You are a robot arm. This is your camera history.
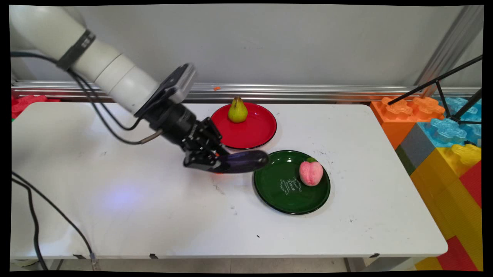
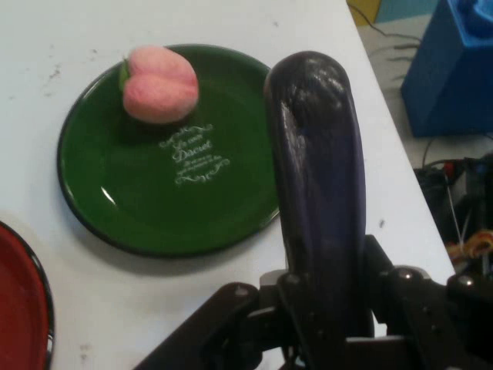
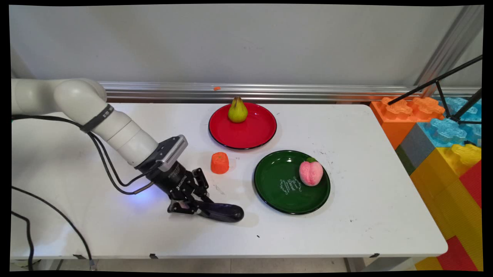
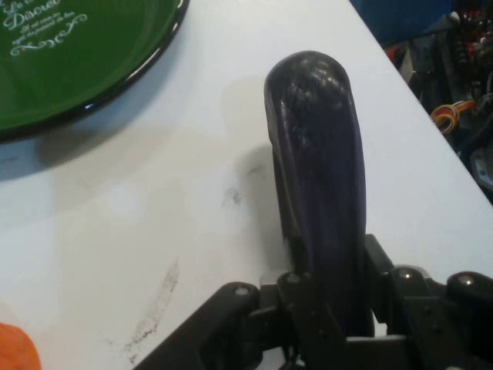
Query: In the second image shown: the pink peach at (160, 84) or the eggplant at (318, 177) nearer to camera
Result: the eggplant
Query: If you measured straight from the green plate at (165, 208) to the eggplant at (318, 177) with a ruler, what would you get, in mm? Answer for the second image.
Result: approx. 255 millimeters
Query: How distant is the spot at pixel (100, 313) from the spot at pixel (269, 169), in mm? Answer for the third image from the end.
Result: approx. 186 millimeters
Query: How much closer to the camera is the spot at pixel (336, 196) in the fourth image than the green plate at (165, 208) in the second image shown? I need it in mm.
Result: 232 millimeters
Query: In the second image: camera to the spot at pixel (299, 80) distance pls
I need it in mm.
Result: approx. 178 millimeters
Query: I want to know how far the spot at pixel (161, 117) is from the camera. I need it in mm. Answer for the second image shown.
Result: approx. 429 millimeters
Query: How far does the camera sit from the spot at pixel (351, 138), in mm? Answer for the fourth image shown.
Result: approx. 180 millimeters
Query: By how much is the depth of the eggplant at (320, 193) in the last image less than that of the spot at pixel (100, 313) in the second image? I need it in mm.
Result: 196 millimeters
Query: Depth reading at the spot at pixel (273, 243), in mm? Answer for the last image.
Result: approx. 240 millimeters
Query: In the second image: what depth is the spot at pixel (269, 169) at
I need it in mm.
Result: approx. 424 millimeters
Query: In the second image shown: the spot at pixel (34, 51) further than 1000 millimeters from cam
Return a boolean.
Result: false
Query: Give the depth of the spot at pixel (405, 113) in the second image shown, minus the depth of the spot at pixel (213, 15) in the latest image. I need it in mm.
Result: 823 millimeters
